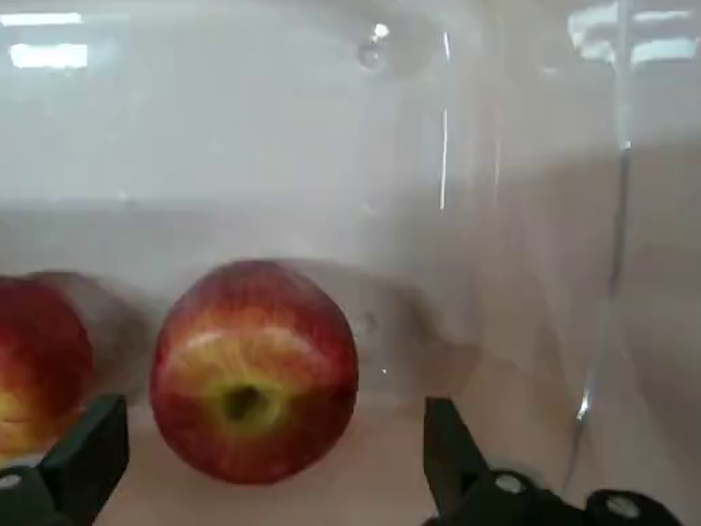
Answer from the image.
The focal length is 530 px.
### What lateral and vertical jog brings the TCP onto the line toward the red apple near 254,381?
left by 0.9 cm, then up by 0.2 cm

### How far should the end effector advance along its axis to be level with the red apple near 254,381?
1.4 cm

